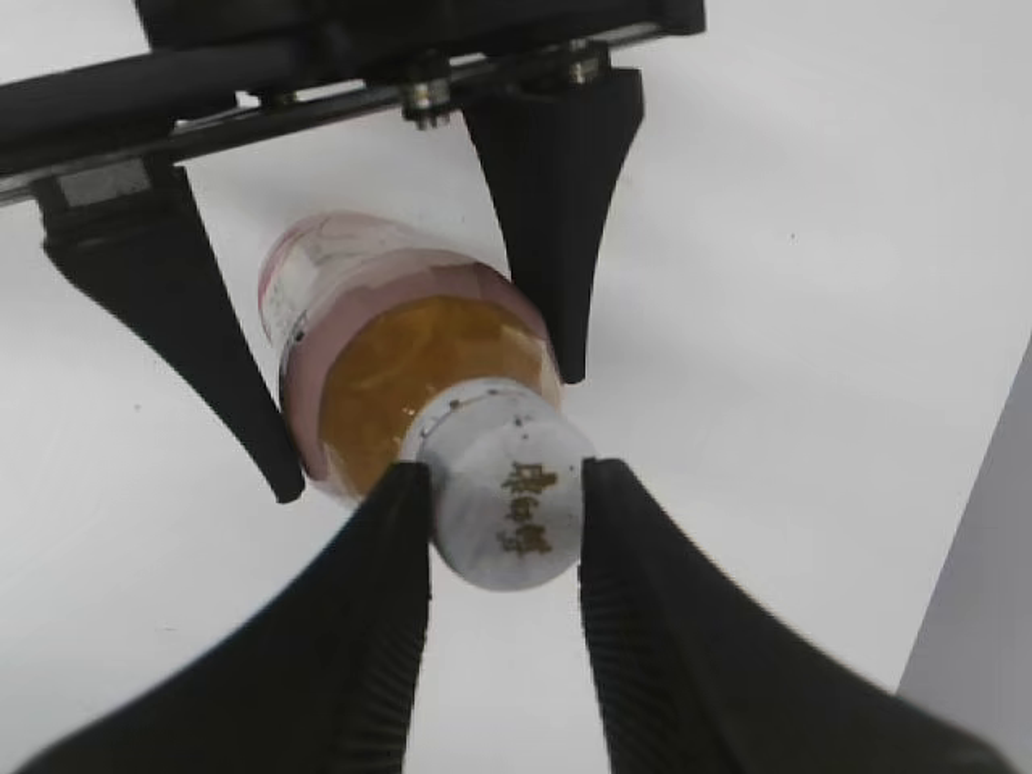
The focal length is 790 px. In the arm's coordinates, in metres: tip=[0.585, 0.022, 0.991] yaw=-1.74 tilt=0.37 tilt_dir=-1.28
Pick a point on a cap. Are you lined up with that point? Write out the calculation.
Cap: pixel (507, 497)
Where the gripper would land: (512, 523)
Offset right in the picture ≈ -0.001 m
Offset up in the picture ≈ 0.004 m
Picture right, in the arm's axes = (cos(yaw), sin(yaw)) = (cos(-1.74), sin(-1.74)) = (-0.168, -0.986)
Picture up, in the arm's axes = (-sin(yaw), cos(yaw)) = (0.986, -0.168)
Move = offset right × picture right + offset up × picture up = -0.001 × (-0.168, -0.986) + 0.004 × (0.986, -0.168) = (0.004, 0.000) m
Target = tip + move = (0.585, 0.022) + (0.004, 0.000) = (0.589, 0.022) m
Length of the move = √(0.004² + 0.000²) = 0.004 m
Lined up (within 0.02 m)? 0.004 < 0.02, so yes
